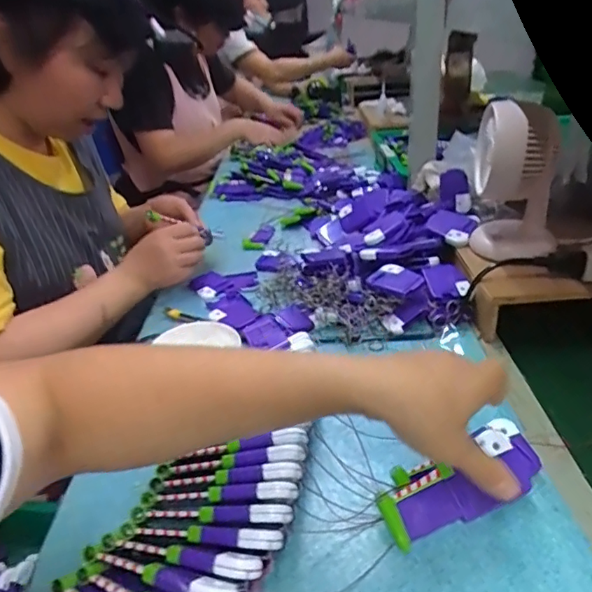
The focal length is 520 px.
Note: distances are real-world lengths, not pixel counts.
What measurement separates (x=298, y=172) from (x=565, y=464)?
91.9 centimetres

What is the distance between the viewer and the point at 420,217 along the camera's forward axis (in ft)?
2.467

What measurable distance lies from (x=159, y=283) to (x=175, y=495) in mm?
395

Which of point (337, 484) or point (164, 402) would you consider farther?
point (337, 484)

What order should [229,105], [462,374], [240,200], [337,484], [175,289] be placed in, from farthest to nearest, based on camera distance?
[229,105] → [240,200] → [175,289] → [337,484] → [462,374]

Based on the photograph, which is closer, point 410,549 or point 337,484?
point 410,549

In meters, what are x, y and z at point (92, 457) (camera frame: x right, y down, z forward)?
(-0.127, 0.100, 0.321)

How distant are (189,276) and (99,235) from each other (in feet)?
0.571

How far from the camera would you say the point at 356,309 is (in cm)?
64.8

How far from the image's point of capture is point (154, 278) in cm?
73.1

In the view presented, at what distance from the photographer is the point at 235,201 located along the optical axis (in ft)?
3.947

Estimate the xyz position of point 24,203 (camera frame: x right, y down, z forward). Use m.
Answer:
(-0.349, -0.119, 0.662)

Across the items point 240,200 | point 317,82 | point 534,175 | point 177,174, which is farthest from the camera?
point 317,82

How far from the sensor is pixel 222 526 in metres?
0.369

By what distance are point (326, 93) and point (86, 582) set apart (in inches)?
97.59

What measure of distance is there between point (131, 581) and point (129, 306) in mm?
468

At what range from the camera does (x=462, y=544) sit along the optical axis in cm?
38.3

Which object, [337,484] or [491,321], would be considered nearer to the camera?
[337,484]

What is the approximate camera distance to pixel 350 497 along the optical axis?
1.402ft

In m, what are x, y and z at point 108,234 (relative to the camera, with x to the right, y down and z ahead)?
(-0.313, -0.104, 0.861)

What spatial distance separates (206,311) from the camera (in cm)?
70.2

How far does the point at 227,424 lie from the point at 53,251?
51.4 cm

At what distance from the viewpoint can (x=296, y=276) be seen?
75.6 centimetres
